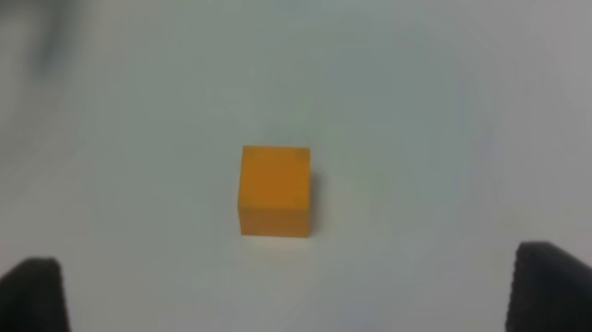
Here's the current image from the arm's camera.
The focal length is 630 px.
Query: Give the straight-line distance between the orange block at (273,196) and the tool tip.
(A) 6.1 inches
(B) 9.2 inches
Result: (B)
